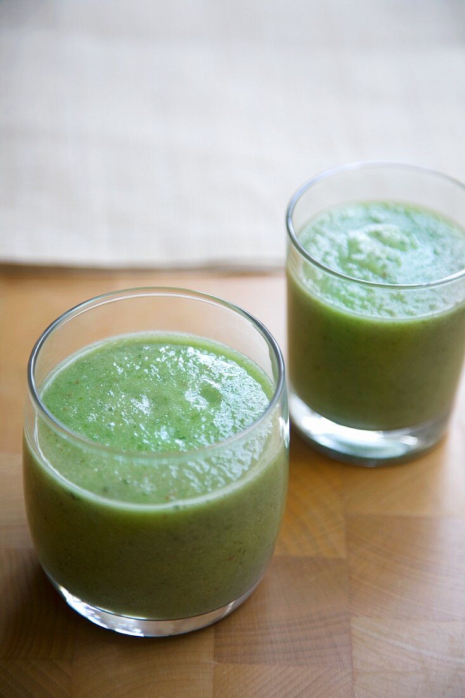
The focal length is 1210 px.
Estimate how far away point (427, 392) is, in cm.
45.3
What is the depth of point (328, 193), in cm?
48.2
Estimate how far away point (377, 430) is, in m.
0.462
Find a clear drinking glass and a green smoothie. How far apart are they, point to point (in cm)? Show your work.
Clear drinking glass: at (155, 537), depth: about 36.0 cm
Green smoothie: at (157, 476), depth: about 35.5 cm
Offset across the image: about 1.9 cm
Depth offset = 36.0 - 35.5 = 0.5 cm
Total distance = sqrt(offset across the image^2 + depth offset^2) = sqrt(1.9^2 + 0.5^2) = 2.0 cm
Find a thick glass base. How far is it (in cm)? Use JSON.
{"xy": [148, 623], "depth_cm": 39.3}
